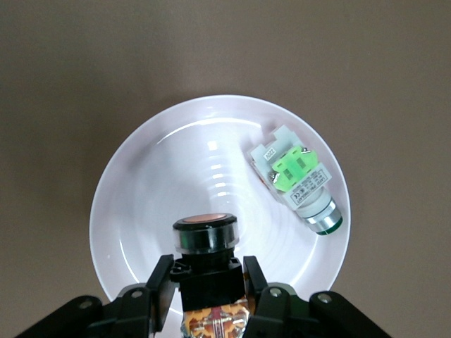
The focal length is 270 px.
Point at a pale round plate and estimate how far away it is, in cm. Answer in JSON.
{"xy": [182, 165], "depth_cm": 19.4}
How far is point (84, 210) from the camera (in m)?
0.187
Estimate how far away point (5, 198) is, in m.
0.177
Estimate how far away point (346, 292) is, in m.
0.231
